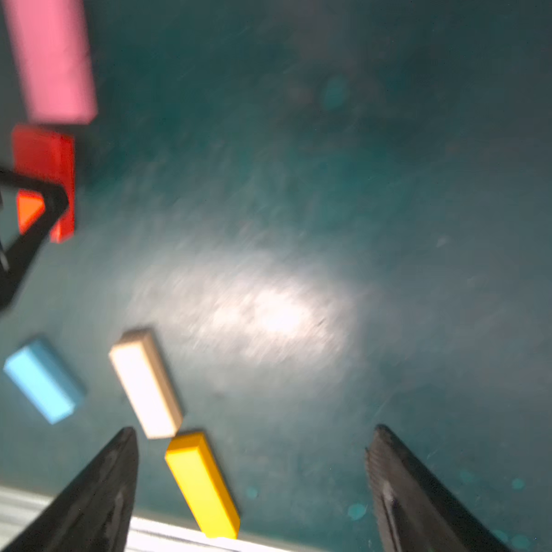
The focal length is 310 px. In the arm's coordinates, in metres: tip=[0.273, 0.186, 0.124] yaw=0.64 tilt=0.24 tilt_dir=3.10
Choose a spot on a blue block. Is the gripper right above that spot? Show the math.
Blue block: at (35, 370)
Going straight down, the gripper lands at: (277, 298)
Error right in the picture ≈ -0.185 m
Error up in the picture ≈ -0.066 m
Picture right, in the arm's axes = (cos(yaw), sin(yaw)) = (cos(0.64), sin(0.64)) = (0.802, 0.597)
Picture up, in the arm's axes = (-sin(yaw), cos(yaw)) = (-0.597, 0.802)
Move = error right * picture right + error up * picture up = -0.185 * (0.802, 0.597) + (-0.066) * (-0.597, 0.802) = (-0.109, -0.163) m
Target = tip + move = (0.273, 0.186) + (-0.109, -0.163) = (0.164, 0.023) m
Distance to move = sqrt((-0.109)^2 + (-0.163)^2) = 0.196 m
Lined up (within 0.02 m)? 0.196 >= 0.02, so no
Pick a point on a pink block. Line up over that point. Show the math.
Pink block: at (47, 24)
Going straight down, the gripper lands at: (277, 298)
Error right in the picture ≈ -0.122 m
Error up in the picture ≈ 0.141 m
Picture right, in the arm's axes = (cos(yaw), sin(yaw)) = (cos(0.64), sin(0.64)) = (0.802, 0.597)
Picture up, in the arm's axes = (-sin(yaw), cos(yaw)) = (-0.597, 0.802)
Move = error right * picture right + error up * picture up = -0.122 * (0.802, 0.597) + 0.141 * (-0.597, 0.802) = (-0.182, 0.040) m
Target = tip + move = (0.273, 0.186) + (-0.182, 0.040) = (0.091, 0.226) m
Distance to move = sqrt((-0.182)^2 + 0.040^2) = 0.186 m
Already lined up (within 0.02 m)? 0.186 >= 0.02, so no
